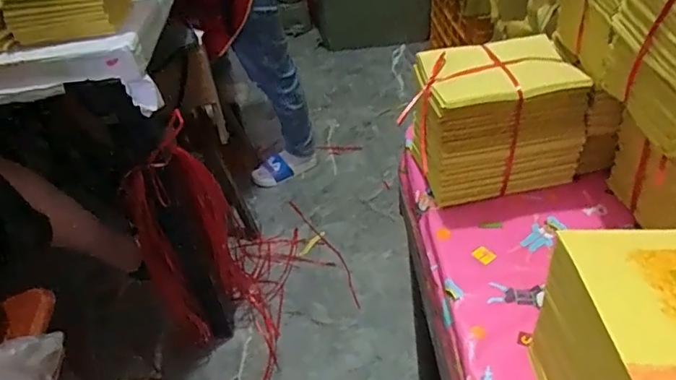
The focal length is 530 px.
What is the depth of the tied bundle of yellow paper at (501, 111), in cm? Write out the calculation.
Edge pixels: (414, 122), (585, 122)
Physical size ≈ 20.2 cm
Apparent size = 585 - 414 = 171 px
Depth = focal length × physical size / apparent size = 530 × 20.2 / 171 = 62.6 cm
